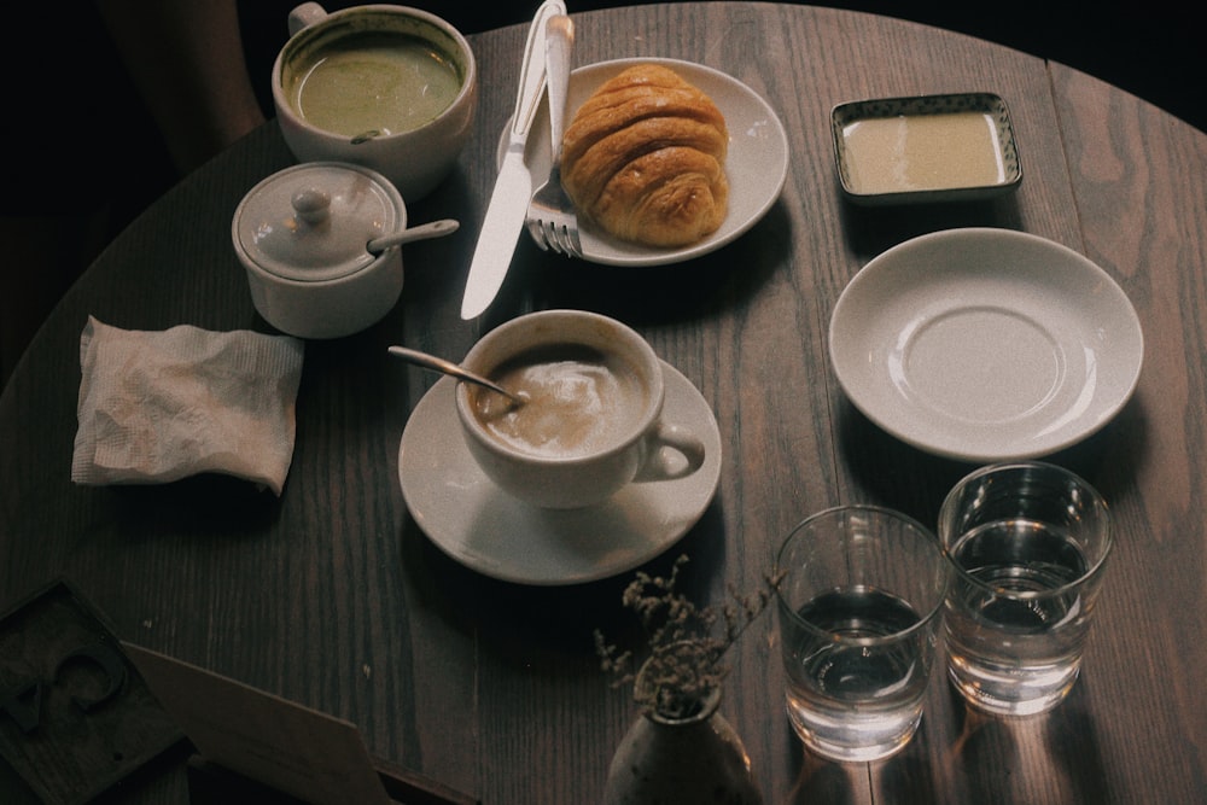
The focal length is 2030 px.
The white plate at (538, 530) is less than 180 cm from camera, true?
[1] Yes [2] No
[1]
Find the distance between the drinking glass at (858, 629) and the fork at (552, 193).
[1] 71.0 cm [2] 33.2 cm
[2]
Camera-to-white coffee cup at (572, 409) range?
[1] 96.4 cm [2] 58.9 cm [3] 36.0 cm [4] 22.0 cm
[1]
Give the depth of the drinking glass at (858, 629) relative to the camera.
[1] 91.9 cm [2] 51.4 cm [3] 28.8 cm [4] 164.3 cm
[1]
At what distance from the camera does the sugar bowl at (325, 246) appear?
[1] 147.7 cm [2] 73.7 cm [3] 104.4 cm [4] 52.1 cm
[3]
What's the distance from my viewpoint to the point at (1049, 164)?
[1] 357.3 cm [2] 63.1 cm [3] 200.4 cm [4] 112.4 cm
[4]
